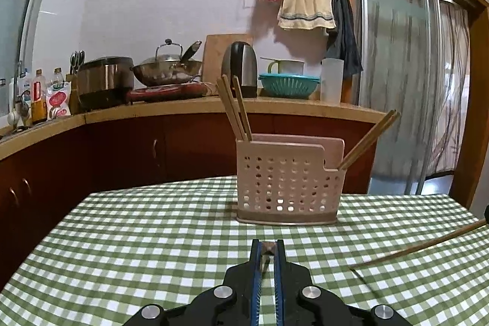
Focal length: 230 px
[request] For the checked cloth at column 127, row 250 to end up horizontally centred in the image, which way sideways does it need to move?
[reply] right
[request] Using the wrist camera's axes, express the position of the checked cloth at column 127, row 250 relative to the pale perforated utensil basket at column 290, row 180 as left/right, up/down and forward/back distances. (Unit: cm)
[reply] 25.8 cm to the left; 11.0 cm down; 6.3 cm back
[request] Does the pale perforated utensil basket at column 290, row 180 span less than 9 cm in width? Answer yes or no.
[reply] no
